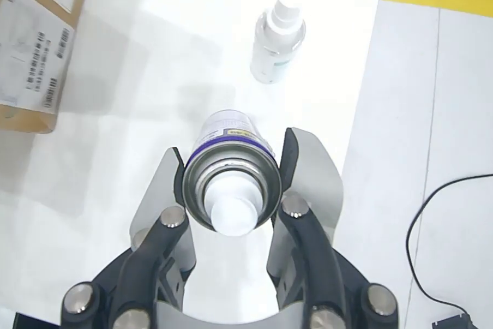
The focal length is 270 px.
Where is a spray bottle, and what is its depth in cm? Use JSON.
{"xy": [277, 40], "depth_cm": 18.9}
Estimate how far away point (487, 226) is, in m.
0.871
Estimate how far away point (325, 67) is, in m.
0.300
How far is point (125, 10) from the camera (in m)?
0.300
